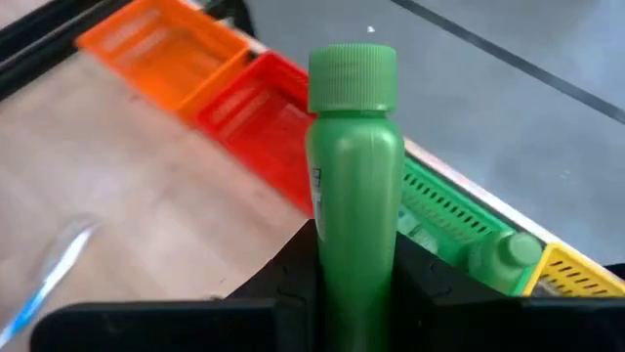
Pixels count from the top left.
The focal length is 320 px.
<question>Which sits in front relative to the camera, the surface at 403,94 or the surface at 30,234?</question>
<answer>surface at 30,234</answer>
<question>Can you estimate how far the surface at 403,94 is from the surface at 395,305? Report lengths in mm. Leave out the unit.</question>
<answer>1456</answer>
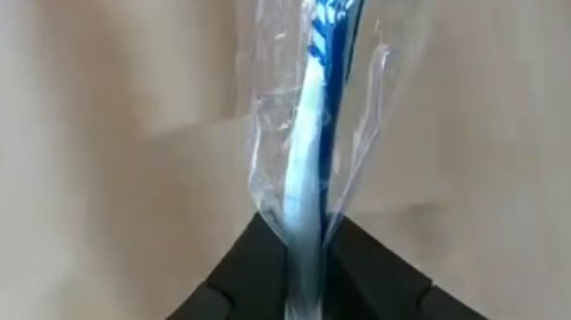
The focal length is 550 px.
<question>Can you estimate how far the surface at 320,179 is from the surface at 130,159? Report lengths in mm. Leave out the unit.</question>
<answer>107</answer>
